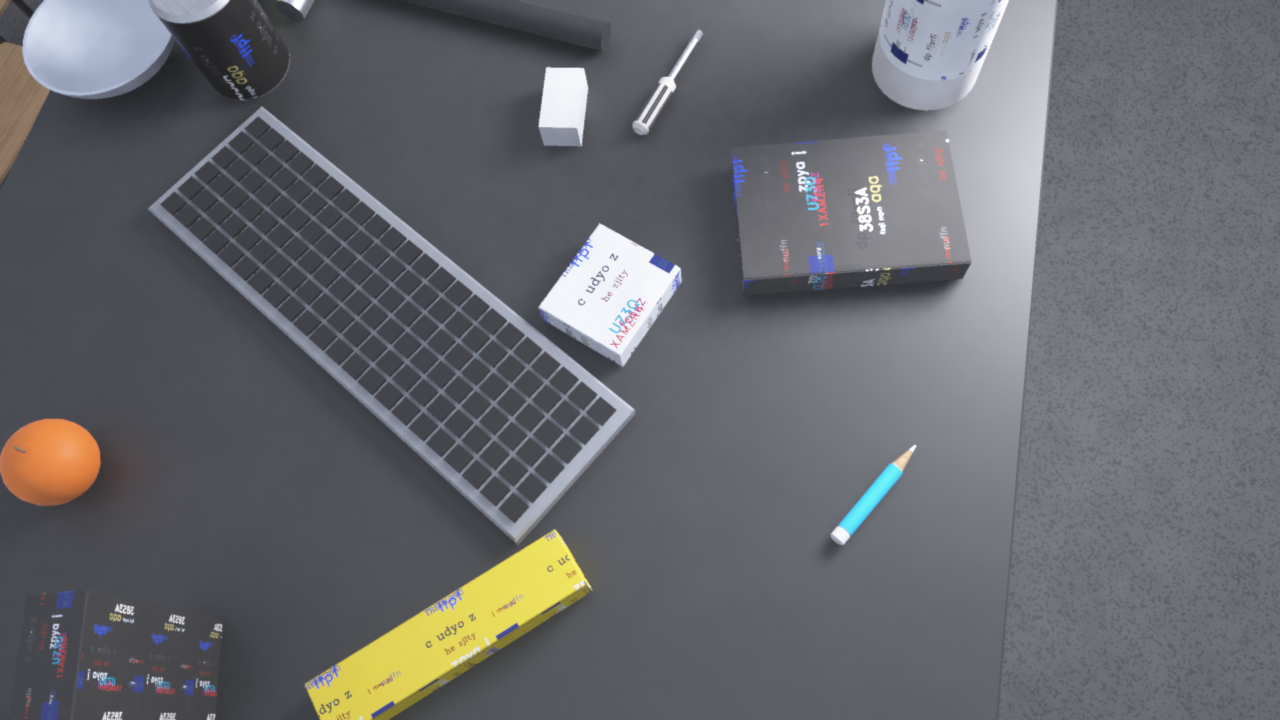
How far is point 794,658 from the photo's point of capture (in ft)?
2.179

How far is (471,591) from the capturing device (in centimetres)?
66.0

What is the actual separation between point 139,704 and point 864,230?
1.931 ft

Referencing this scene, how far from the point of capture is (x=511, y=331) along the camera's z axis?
2.452 feet

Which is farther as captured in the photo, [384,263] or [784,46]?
[784,46]

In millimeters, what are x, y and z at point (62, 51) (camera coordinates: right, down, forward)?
(-526, -281, 882)

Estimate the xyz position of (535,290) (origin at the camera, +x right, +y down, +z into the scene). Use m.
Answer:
(-0.084, -0.056, 0.777)

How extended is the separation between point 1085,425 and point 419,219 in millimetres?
1064

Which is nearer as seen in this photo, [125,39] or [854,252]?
[854,252]

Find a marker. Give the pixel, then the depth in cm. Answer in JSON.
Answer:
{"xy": [870, 499], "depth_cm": 68.7}

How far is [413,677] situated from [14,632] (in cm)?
31.6

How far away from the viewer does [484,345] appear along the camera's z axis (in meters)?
0.748

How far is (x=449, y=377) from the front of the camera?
29.04 inches

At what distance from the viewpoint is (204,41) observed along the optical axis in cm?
78.5

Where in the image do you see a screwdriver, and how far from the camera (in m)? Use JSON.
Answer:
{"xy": [662, 92], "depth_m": 0.816}

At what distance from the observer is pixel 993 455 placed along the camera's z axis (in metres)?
0.703

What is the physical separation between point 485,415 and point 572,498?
0.295ft

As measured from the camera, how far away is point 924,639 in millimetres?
662

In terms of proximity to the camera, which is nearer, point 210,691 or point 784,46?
point 210,691
